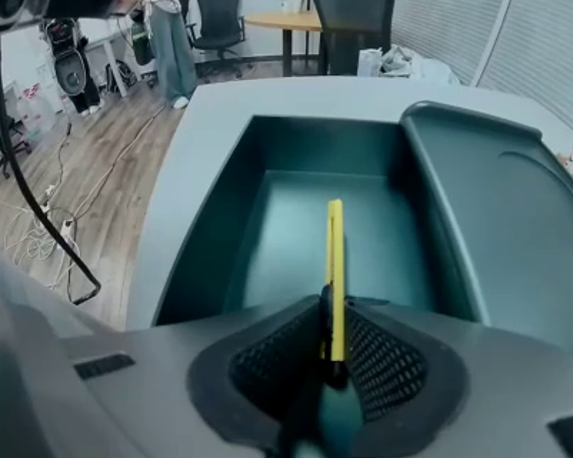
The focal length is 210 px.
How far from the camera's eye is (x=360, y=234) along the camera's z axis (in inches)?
5.90

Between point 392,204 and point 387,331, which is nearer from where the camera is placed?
point 387,331

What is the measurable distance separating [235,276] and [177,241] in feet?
0.181

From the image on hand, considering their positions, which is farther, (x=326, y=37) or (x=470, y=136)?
(x=326, y=37)

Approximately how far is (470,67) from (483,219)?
1.109 m

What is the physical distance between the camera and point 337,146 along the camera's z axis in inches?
6.09

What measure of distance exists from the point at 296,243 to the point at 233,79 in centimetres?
272.0

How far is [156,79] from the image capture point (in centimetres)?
236.5

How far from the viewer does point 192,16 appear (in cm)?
180.8

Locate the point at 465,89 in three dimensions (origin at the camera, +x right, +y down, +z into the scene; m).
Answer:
(0.410, -0.319, 0.323)

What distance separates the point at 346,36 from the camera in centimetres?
66.9

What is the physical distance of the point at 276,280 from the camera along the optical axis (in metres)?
0.142

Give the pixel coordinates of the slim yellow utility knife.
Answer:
[335, 257]

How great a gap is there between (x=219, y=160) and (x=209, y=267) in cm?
13.1

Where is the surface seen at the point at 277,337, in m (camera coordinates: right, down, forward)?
(-0.004, 0.041, 0.080)

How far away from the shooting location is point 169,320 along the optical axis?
0.087 meters

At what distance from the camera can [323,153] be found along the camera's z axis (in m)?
0.164

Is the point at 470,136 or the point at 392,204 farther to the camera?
the point at 392,204
